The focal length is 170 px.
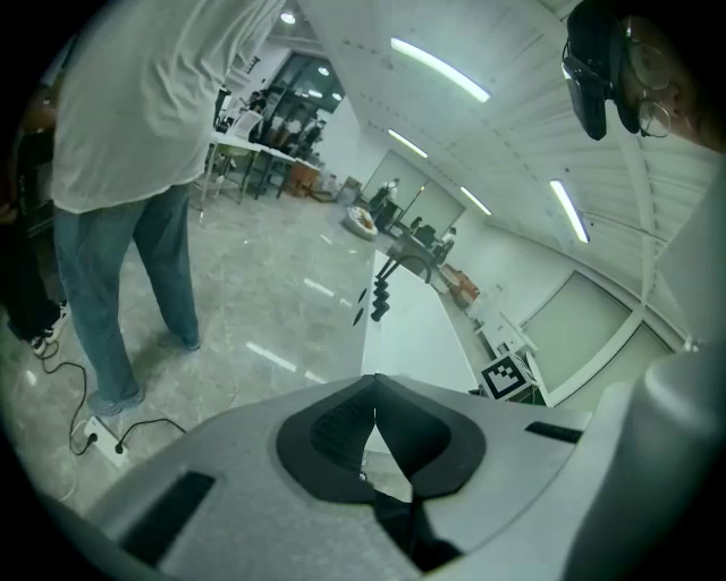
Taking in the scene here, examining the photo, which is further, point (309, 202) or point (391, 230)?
point (391, 230)

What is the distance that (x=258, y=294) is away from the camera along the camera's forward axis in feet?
3.71

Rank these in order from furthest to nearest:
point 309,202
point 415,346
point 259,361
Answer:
point 309,202 > point 415,346 > point 259,361

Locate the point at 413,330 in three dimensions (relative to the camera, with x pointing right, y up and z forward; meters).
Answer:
(0.414, -0.357, 1.524)

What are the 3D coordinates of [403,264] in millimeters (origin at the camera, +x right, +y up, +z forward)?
(523, 400, 2519)

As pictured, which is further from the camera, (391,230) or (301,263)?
(391,230)

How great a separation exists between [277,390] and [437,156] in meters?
5.66

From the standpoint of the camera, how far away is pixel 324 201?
437.1 cm

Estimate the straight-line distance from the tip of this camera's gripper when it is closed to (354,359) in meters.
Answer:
0.55

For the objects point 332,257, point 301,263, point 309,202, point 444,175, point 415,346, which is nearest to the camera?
point 415,346

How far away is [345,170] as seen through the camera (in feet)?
15.66

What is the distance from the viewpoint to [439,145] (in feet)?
10.51

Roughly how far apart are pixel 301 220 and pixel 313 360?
2.32 metres

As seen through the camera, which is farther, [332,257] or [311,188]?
[311,188]

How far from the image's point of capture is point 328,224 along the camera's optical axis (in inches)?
123.78

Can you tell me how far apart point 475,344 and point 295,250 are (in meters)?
3.49

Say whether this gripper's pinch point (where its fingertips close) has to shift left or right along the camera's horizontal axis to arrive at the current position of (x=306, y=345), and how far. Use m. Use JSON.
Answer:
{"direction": "left", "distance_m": 0.414}

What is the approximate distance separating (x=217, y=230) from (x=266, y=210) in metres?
1.05

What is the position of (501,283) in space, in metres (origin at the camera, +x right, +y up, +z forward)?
(3.478, 0.226, 3.825)

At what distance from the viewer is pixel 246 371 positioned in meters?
0.74

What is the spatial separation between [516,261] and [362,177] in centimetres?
510.3

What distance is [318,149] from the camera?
440.0 centimetres

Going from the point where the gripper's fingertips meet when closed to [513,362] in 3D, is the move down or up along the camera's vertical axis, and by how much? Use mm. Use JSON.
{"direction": "down", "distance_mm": 53}

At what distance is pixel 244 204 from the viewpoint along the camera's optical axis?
1.92 m

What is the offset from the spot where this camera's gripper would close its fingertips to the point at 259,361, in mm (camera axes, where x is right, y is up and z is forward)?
(-606, -330, 707)

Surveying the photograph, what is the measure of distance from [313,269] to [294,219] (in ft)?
4.13

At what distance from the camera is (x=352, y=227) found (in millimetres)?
3560
